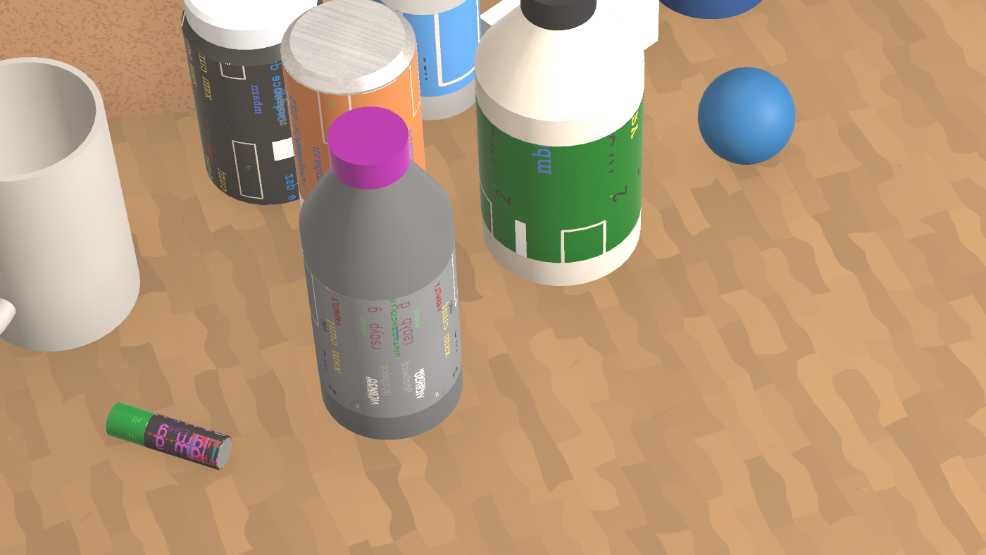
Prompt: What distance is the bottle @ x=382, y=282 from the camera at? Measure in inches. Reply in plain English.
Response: The estimated depth of the bottle @ x=382, y=282 from the camera is 36.1 inches.

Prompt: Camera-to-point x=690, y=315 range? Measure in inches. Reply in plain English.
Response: By my estimate, point x=690, y=315 is 40.6 inches from the camera.

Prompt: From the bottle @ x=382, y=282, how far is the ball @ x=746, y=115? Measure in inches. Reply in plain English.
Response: Measured point to point, the bottle @ x=382, y=282 and the ball @ x=746, y=115 are 8.5 inches apart.

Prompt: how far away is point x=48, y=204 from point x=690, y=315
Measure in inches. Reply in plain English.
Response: Going straight from point x=690, y=315 to point x=48, y=204 covers 10.6 inches.

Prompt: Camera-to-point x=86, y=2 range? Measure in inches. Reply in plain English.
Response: In this image, the depth of point x=86, y=2 is roughly 41.8 inches.

